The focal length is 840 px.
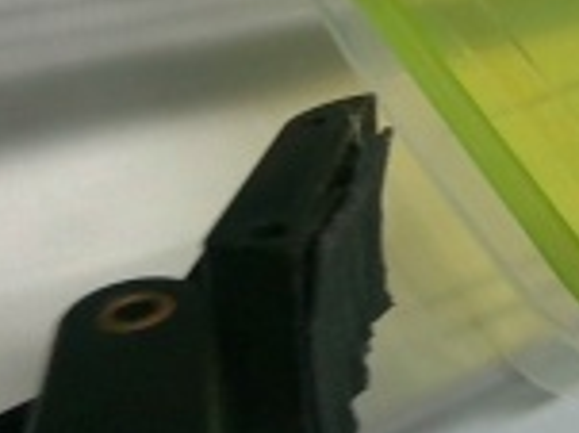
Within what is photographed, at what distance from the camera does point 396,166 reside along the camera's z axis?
0.18m

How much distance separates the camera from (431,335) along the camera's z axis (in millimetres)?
162

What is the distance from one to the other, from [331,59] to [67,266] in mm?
75

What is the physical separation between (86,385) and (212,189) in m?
0.11

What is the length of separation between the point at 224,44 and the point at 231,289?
0.13 meters

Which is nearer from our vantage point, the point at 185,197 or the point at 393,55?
the point at 393,55

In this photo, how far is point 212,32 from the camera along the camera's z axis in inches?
7.81

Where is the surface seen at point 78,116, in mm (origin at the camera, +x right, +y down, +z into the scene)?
(-41, -21, 181)

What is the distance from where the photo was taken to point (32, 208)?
0.17 metres

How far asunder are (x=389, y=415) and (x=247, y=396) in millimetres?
83

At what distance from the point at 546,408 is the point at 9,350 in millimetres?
100

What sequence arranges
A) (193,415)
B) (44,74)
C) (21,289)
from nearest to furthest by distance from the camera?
(193,415), (21,289), (44,74)

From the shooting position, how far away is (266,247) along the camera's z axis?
7.3 centimetres

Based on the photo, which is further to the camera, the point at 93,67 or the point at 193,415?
the point at 93,67

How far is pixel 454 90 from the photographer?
0.427 feet

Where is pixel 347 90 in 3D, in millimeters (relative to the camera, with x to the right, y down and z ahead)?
(13, -29, 193)

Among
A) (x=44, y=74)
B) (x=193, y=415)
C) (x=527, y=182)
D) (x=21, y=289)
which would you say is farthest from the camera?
(x=44, y=74)

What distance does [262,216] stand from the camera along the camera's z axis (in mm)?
78

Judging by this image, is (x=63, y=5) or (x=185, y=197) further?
(x=63, y=5)

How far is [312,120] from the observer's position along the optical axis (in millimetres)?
97

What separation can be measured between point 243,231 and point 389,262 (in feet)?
0.32

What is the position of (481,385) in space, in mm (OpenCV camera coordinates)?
(40, 35, 172)

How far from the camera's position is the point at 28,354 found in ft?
0.50
